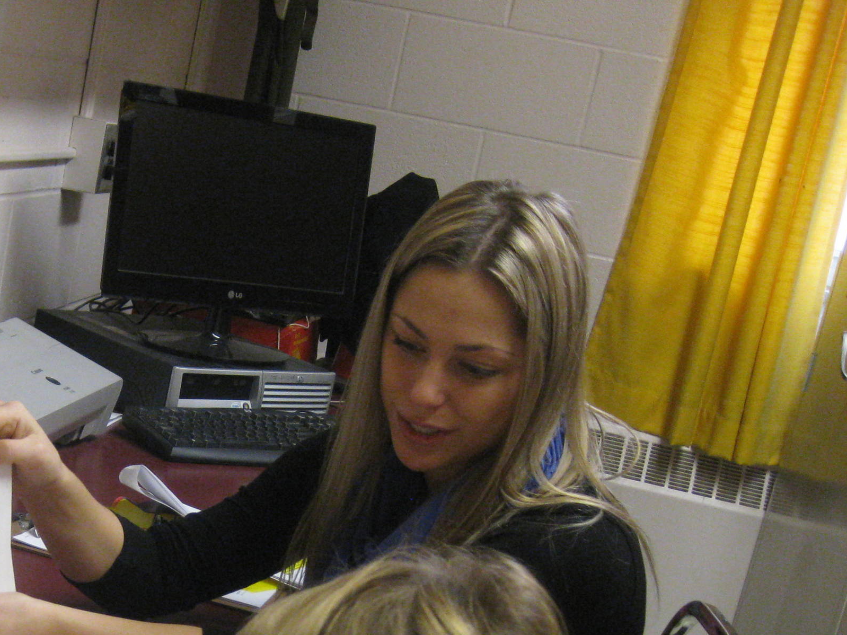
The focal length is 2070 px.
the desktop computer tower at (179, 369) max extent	0.5 m
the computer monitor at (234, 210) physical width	0.4 m
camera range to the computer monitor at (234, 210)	3.2 m
